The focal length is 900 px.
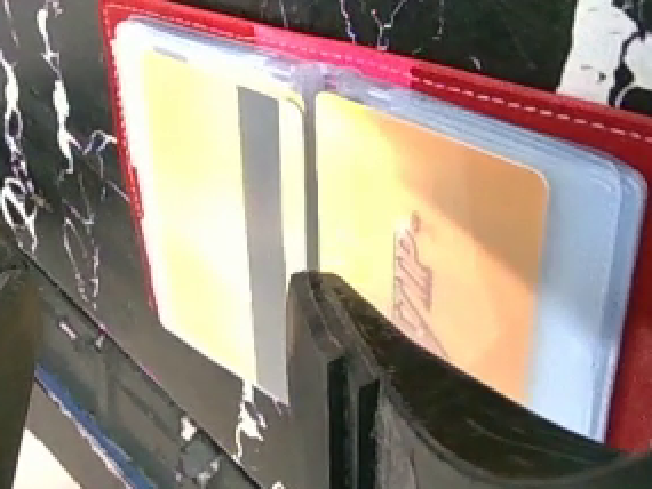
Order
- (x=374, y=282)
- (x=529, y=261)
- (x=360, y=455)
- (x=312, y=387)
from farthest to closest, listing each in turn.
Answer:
(x=374, y=282) > (x=529, y=261) > (x=312, y=387) > (x=360, y=455)

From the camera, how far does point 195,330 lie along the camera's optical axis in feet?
0.834

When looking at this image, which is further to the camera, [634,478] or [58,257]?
[58,257]

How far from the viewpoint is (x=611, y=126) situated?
0.481 ft

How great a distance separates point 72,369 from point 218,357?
0.153 m

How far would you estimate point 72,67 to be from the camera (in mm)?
264

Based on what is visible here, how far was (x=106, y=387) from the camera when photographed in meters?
0.359

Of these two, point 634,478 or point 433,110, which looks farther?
point 433,110

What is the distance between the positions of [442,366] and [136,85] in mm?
149

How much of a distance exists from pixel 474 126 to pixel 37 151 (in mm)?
195

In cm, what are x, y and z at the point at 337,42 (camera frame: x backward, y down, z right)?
(-18.1, -4.1, 0.2)

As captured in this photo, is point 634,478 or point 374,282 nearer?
point 634,478

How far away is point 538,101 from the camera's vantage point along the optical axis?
0.507ft

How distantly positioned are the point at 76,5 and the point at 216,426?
0.462 feet

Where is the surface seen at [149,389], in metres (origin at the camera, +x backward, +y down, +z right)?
(-0.328, 0.053, -0.065)

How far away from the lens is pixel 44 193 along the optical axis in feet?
1.044

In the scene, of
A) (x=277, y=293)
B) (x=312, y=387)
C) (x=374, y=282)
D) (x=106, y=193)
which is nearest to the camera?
(x=312, y=387)

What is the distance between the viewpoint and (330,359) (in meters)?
0.105

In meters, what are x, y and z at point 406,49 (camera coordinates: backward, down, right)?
(-0.173, -0.037, 0.015)

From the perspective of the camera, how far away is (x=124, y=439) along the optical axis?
1.207 feet

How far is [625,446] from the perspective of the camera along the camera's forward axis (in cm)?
17.2

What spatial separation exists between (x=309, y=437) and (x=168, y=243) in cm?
12.8
